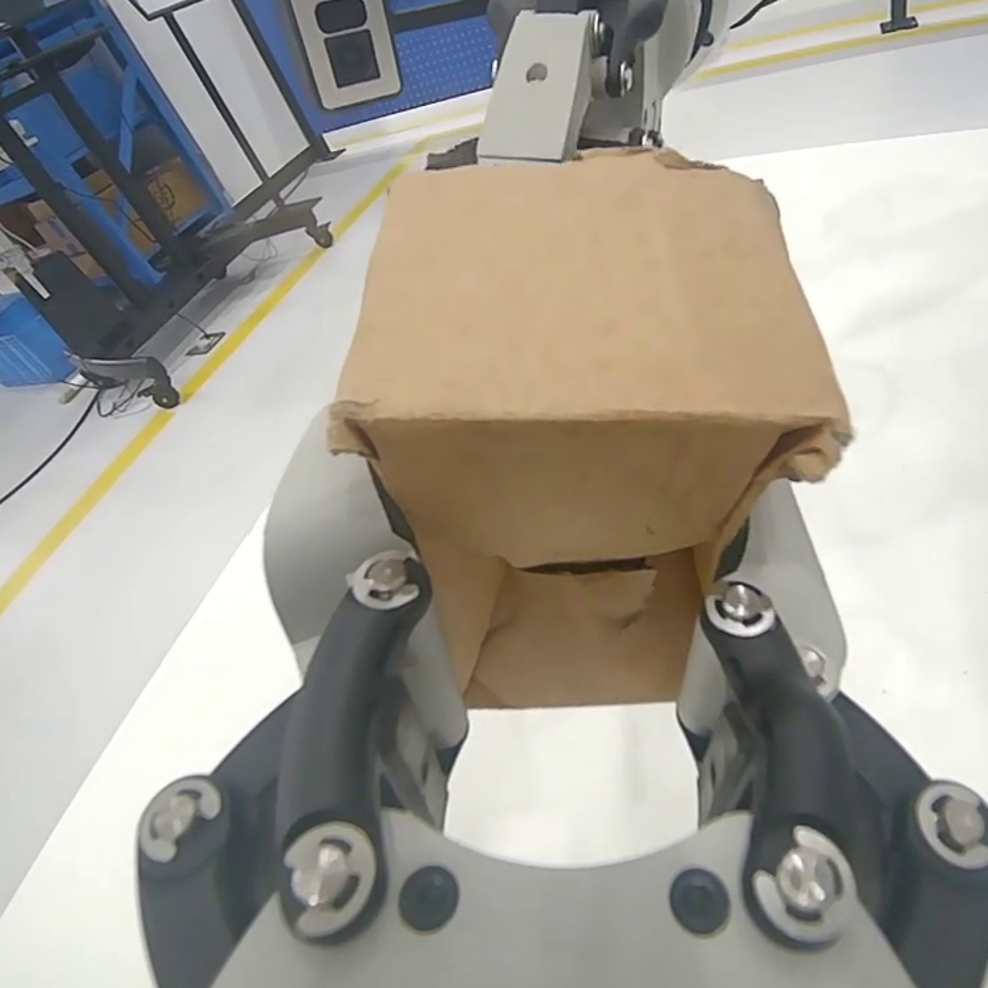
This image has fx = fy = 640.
* **the carton near (585, 326) length estimate (cm):** 10.1
* **the carton near (585, 326) range from camera (cm):** 8.4
* **the carton near (585, 326) width estimate (cm):** 6.1
